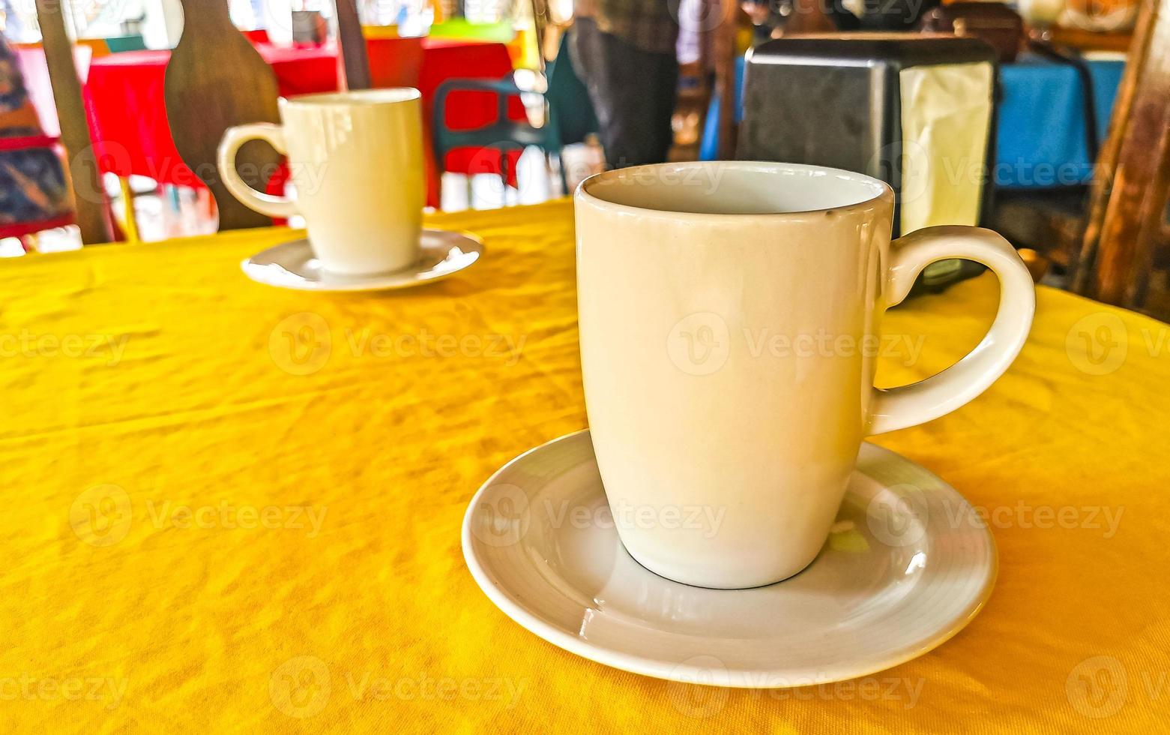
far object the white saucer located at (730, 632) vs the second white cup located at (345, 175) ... The second white cup.
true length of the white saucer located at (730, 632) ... 14.4 centimeters.
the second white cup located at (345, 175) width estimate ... 8.3 centimeters.
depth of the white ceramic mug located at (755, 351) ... 29.5 centimeters.
